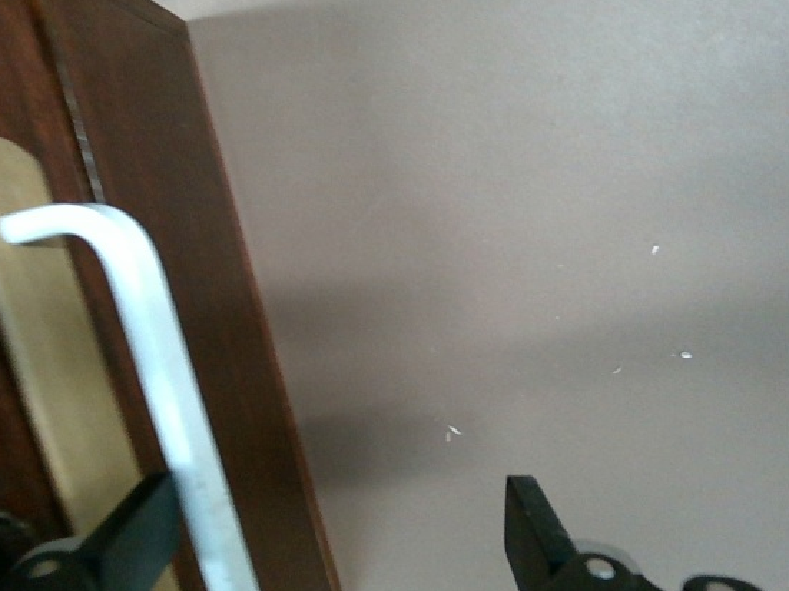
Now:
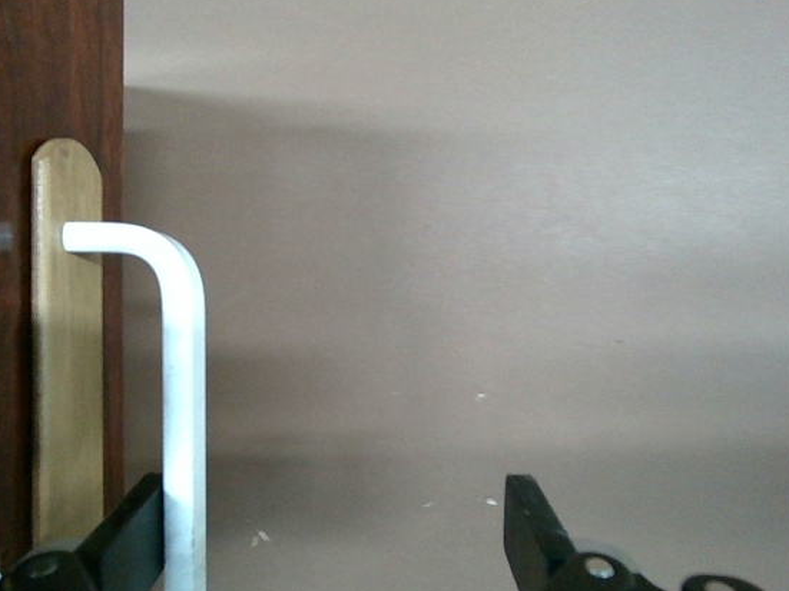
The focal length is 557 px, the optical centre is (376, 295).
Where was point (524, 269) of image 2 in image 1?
[684, 96]
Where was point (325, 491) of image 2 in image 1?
[508, 377]
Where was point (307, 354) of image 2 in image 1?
[460, 246]
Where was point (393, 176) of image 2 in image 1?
[512, 30]
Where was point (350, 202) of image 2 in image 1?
[471, 73]
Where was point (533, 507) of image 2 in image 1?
on the gripper
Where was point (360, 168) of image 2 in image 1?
[474, 31]
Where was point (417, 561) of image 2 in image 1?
[616, 427]
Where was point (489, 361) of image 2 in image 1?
[659, 208]
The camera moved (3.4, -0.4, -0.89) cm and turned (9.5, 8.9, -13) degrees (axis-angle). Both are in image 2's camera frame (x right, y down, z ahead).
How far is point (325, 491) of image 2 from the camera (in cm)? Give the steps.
Match in image 1: (508, 377)
Lens distortion: small
With the camera's turn undone = (508, 377) rotated by (-9.5, -8.9, 13) degrees = (391, 490)
Disparity in x = 391 - 325 = 66 px
Pixels from centre = 391 - 376 = 15 px
Depth = (focal length · move right - pixels from centre · move ahead) / disparity = (557 · 3.4 - 15 · (-0.89)) / 66 = (1893.8 - (-13.35)) / 66 = 1907.15 / 66 = 28.9 cm
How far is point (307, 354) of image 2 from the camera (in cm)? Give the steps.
Match in image 1: (460, 246)
Lens distortion: small
With the camera's turn undone = (460, 246) rotated by (-9.5, -8.9, 13) degrees = (372, 348)
Disparity in x = 372 - 307 = 65 px
Pixels from centre = 372 - 376 = -4 px
Depth = (focal length · move right - pixels from centre · move ahead) / disparity = (557 · 3.4 - (-4) · (-0.89)) / 65 = (1893.8 - 3.56) / 65 = 1890.24 / 65 = 29.1 cm
